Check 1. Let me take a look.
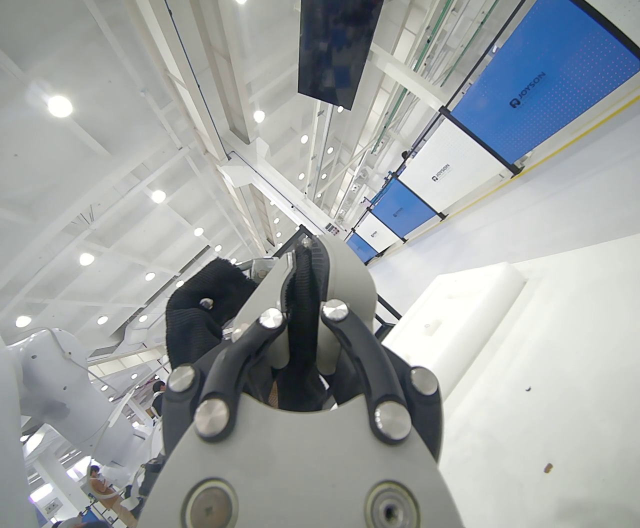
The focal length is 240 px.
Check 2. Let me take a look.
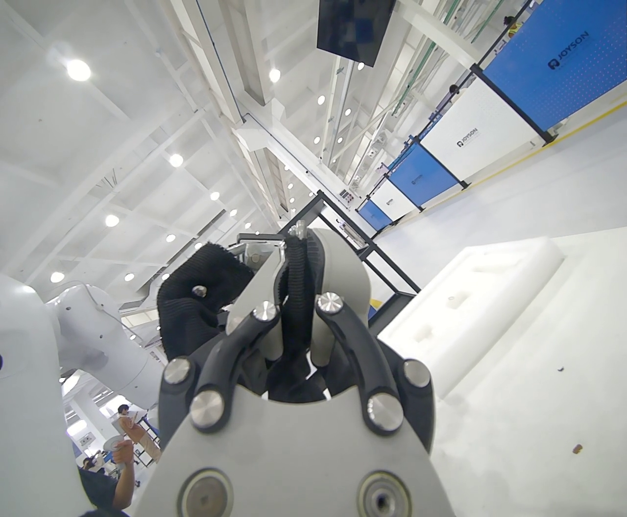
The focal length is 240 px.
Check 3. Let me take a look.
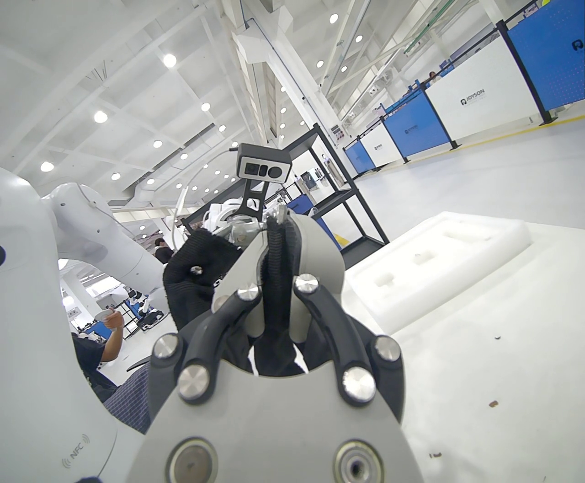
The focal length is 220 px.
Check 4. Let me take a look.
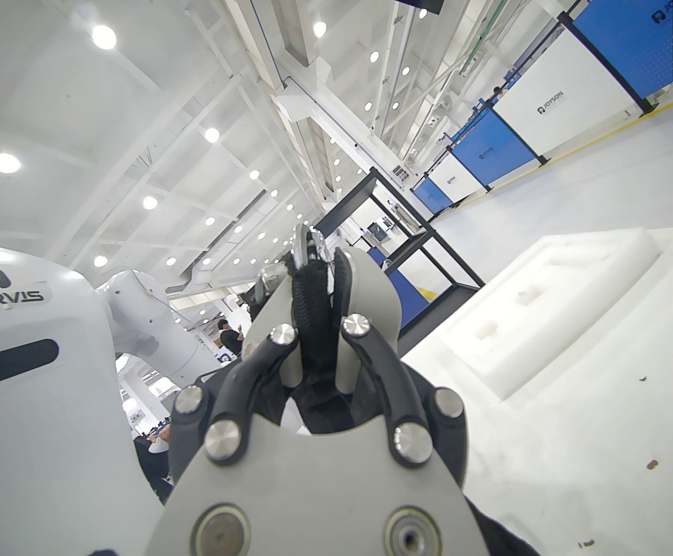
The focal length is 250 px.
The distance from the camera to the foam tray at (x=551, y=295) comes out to 36 centimeters.
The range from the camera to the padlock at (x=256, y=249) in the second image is 30 centimeters.
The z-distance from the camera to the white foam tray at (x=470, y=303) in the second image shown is 38 centimeters.
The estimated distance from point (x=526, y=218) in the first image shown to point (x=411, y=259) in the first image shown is 176 centimeters.
